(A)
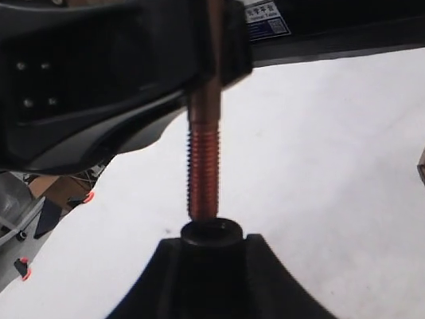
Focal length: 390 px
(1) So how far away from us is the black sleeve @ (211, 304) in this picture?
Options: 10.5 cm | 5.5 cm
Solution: 10.5 cm
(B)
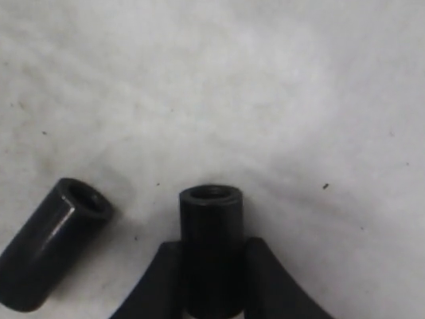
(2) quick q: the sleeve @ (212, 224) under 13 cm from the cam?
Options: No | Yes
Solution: Yes
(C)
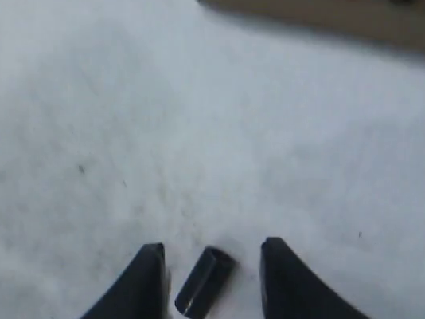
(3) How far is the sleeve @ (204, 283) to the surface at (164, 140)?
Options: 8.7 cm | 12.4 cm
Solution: 8.7 cm
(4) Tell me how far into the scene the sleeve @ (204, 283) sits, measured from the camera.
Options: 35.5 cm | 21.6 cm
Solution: 21.6 cm
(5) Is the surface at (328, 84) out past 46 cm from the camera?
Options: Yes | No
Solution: No
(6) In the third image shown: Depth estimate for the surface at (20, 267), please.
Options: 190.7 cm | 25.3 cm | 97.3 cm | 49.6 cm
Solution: 25.3 cm
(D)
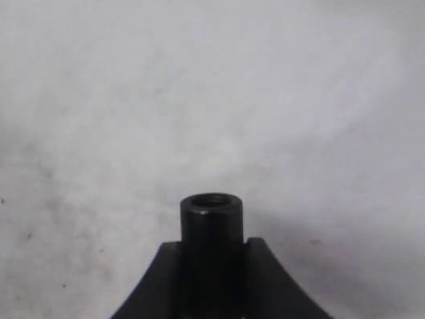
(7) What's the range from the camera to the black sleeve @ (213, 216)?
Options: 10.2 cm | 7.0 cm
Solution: 10.2 cm
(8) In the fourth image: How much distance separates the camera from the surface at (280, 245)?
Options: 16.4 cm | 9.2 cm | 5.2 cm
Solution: 16.4 cm
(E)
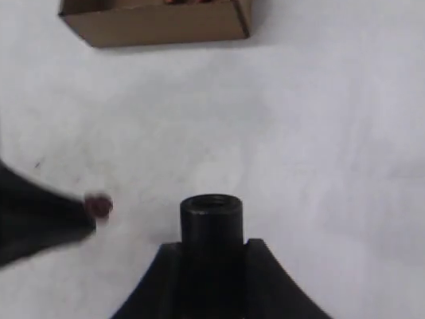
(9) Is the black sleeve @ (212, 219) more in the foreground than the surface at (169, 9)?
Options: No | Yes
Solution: Yes
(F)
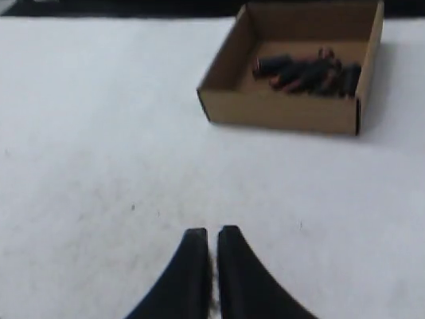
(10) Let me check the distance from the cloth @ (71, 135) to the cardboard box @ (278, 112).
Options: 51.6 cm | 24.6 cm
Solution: 24.6 cm
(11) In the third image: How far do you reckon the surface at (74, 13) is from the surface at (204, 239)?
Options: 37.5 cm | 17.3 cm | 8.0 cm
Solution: 17.3 cm
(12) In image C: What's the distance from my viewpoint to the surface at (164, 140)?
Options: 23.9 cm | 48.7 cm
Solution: 23.9 cm
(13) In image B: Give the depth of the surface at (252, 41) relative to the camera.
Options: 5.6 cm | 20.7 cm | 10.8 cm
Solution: 10.8 cm
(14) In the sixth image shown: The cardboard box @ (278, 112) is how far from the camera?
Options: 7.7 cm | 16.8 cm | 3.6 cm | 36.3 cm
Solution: 36.3 cm
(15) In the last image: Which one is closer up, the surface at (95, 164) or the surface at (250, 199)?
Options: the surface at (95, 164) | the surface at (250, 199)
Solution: the surface at (250, 199)
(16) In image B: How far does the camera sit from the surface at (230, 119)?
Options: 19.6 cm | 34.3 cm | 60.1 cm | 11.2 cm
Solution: 11.2 cm
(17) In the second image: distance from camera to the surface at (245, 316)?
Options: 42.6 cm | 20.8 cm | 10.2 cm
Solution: 10.2 cm
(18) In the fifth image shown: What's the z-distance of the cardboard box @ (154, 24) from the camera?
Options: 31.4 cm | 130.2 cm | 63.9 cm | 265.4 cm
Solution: 31.4 cm
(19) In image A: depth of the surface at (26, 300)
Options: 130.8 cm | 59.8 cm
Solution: 59.8 cm
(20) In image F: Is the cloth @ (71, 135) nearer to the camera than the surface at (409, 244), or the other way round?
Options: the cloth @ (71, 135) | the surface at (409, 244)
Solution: the surface at (409, 244)
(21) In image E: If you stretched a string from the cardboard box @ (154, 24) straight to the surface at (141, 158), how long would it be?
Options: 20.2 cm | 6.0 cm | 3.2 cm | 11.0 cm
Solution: 11.0 cm
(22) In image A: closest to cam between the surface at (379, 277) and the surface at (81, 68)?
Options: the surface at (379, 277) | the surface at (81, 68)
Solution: the surface at (81, 68)
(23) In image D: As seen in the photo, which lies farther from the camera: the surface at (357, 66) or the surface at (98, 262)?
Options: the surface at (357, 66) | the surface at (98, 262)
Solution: the surface at (98, 262)
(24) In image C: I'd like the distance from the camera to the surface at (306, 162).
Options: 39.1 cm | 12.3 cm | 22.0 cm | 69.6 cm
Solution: 22.0 cm
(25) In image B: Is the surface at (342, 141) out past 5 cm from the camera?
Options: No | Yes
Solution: Yes
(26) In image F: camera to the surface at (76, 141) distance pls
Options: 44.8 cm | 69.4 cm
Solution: 44.8 cm
